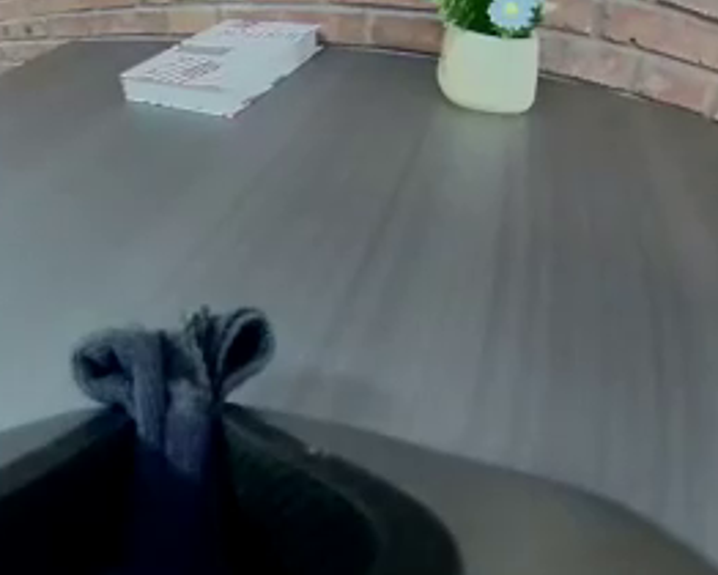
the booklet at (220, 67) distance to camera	41.2 cm
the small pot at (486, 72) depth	40.9 cm
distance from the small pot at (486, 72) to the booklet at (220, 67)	28.9 cm
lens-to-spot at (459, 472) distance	20.3 cm
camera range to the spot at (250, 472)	8.9 cm
